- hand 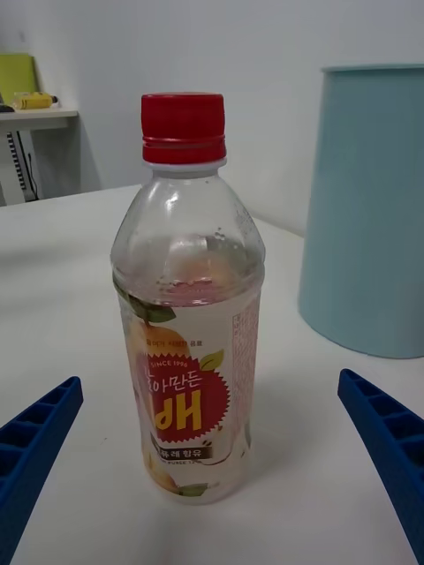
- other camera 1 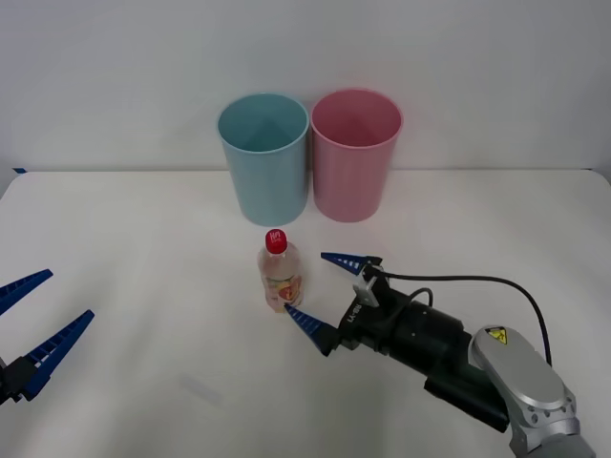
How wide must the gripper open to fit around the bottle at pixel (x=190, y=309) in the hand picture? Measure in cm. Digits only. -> 6.1
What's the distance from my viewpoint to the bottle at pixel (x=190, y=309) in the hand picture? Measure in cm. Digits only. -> 13.2
